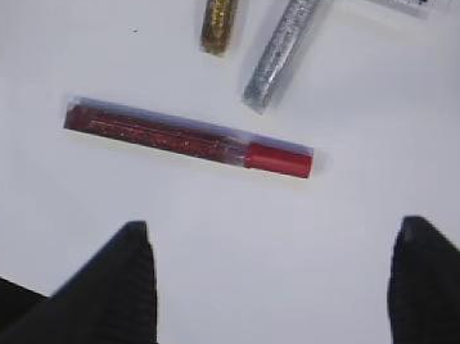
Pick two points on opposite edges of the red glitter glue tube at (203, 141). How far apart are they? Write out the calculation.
Real span: about 12.9 cm
Edge pixels: (68, 112), (312, 166)
Span in pixels = sqrt((312 - 68)^2 + (166 - 112)^2) = 250 px
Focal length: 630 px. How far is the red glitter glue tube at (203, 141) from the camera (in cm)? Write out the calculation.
Distance = focal length * real span / span in pixels = 630 * 12.9 / 250 = 32.5 cm
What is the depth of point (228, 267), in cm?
33.9
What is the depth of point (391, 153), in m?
0.316
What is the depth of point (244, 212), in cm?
33.3
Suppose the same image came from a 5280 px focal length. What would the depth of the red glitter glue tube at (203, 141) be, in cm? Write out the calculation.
Distance = focal length * real span / span in pixels = 5280 * 12.9 / 250 = 272.4 cm
